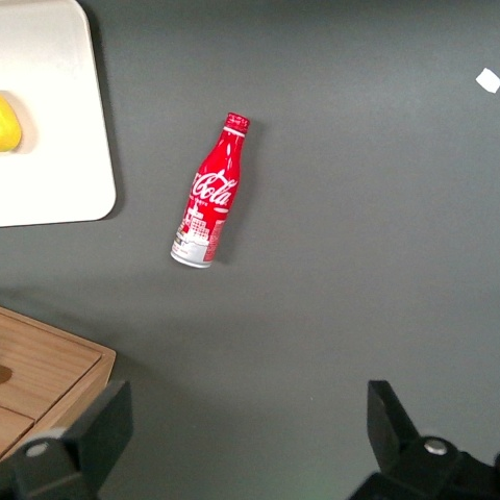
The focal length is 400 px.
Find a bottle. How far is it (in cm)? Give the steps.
Position in the image: (216, 182)
Endpoints: (187, 265), (239, 115)
Size in the image = sqrt((239 - 187)^2 + (265 - 115)^2) = 159 px
Actual size: about 18.6 cm
Depth = focal length * actual size / size in the image = 400 * 18.6 / 159 = 46.8 cm
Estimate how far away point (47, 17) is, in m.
0.477
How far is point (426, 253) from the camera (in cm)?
51.9
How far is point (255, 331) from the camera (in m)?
0.553
